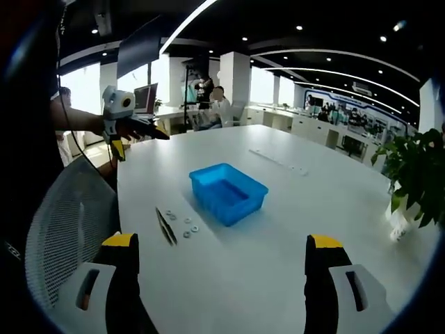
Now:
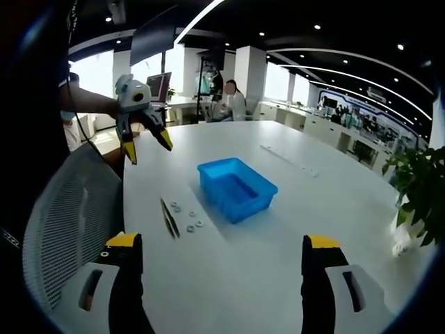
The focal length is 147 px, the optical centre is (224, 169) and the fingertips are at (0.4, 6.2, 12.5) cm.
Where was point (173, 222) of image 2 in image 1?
[169, 229]
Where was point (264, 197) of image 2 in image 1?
[255, 199]
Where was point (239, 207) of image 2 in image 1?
[232, 210]
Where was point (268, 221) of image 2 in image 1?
[261, 222]
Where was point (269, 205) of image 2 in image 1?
[261, 206]
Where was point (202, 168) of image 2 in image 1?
[194, 175]
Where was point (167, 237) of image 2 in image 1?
[165, 244]
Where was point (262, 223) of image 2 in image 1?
[256, 224]
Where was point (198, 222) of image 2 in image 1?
[194, 227]
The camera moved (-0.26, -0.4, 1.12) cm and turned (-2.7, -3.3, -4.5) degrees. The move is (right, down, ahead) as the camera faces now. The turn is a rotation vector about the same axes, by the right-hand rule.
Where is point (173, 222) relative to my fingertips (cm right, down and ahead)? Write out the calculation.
Match in image 1: (169, 229)
Lens distortion: too large to triangulate
Estimated depth ≈ 26.7 cm
Right of the camera ≈ -10.1 cm
Down from the camera ≈ 10.3 cm
Offset = (right, down, depth) - fingertips = (-10.1, 10.3, 26.7) - (0.4, 6.2, 12.5) = (-10.5, 4.1, 14.2) cm
Between the fingers? no
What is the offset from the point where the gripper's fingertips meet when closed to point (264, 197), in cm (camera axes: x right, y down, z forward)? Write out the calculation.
Match in image 1: (255, 199)
Lens distortion: small
With the camera's turn undone = (255, 199) rotated by (2.7, 3.3, 4.5) degrees = (261, 195)
Disparity in x = 261 - 264 = -3 px, too small to triangulate
Estimated depth ≈ 28.3 cm
Right of the camera ≈ 8.0 cm
Down from the camera ≈ 5.6 cm
Offset = (right, down, depth) - fingertips = (8.0, 5.6, 28.3) - (0.4, 6.2, 12.5) = (7.6, -0.6, 15.8) cm
Between the fingers? no
